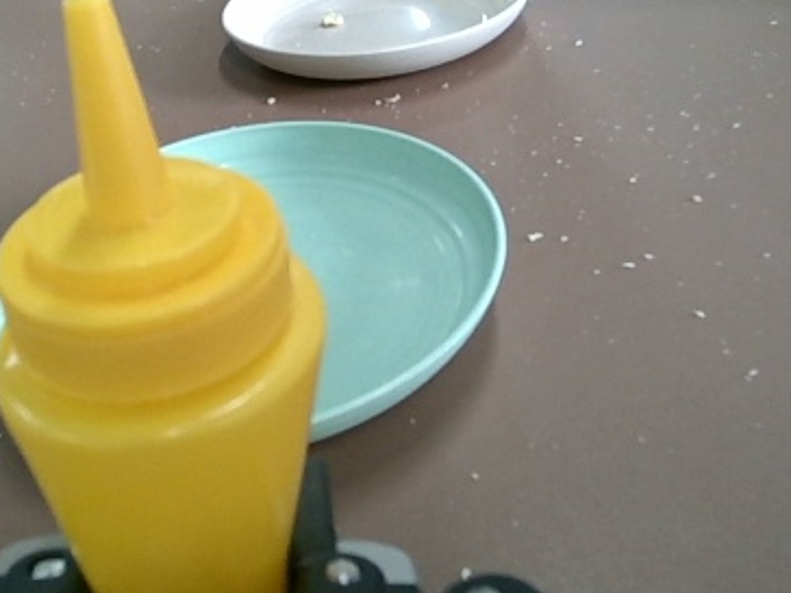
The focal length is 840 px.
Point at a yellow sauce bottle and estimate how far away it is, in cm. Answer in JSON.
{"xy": [159, 346], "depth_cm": 8.3}
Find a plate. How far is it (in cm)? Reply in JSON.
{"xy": [392, 9], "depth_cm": 55.8}
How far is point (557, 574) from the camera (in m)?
0.222
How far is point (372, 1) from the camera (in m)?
0.571
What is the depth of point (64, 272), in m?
0.082
